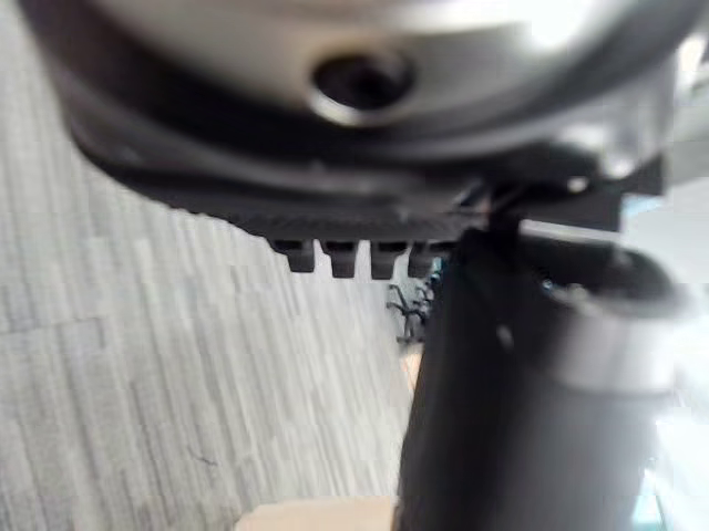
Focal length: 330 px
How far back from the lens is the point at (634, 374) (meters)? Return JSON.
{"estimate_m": 0.047}
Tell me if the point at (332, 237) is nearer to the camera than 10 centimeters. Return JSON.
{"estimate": true}
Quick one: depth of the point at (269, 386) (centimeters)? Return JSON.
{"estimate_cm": 112.3}
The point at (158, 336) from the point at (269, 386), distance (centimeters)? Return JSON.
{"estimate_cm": 42.5}
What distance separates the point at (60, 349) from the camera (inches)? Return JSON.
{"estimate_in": 23.9}
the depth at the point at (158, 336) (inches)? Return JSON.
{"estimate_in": 31.5}
